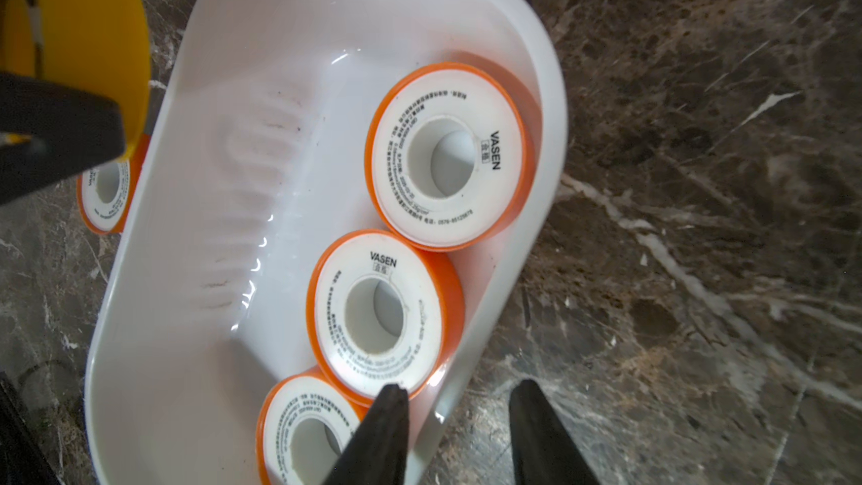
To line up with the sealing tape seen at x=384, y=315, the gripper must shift left.
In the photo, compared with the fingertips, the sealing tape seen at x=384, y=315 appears higher.
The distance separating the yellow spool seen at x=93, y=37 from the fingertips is 12.9 cm.
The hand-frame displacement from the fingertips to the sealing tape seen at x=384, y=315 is 3.7 cm left, 3.2 cm down and 6.3 cm forward.
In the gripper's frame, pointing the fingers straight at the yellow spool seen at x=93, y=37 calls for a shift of 9.2 cm left and 8.5 cm up.
